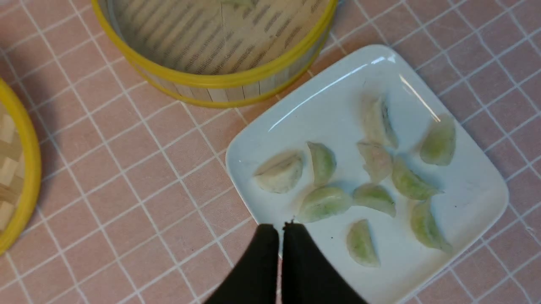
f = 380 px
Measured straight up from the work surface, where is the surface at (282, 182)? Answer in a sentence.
It's 2.8 cm up.
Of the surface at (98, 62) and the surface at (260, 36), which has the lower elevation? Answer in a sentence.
The surface at (98, 62) is lower.
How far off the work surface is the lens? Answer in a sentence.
The camera is at 41.7 cm.
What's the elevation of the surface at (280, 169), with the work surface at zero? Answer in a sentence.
Its height is 2.8 cm.
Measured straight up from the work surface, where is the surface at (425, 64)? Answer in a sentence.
It's 0.0 cm up.
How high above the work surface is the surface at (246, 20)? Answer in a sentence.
It's 2.8 cm up.
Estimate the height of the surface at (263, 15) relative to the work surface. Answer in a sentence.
It's 2.8 cm up.
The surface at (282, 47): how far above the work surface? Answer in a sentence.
Its height is 2.7 cm.
